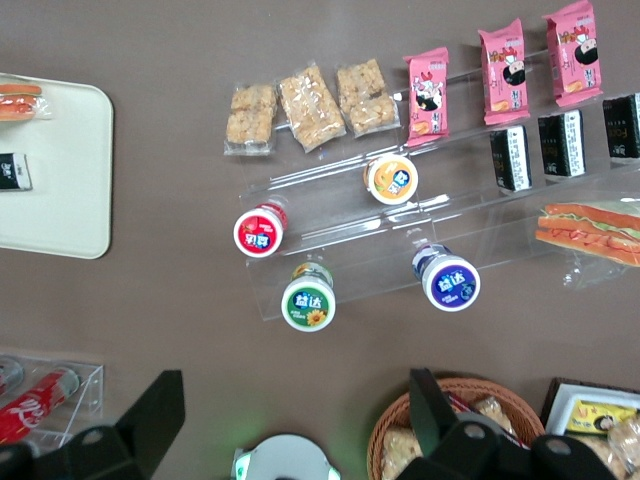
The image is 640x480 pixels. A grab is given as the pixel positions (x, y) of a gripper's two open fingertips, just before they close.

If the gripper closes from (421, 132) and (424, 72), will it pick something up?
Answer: No

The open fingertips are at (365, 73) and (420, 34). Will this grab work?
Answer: No

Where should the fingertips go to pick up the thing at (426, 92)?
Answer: [[394, 104], [452, 100]]

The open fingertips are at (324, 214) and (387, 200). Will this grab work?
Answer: No

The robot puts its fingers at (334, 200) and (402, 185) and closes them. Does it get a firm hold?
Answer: No

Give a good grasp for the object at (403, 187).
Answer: [[380, 209], [398, 147]]

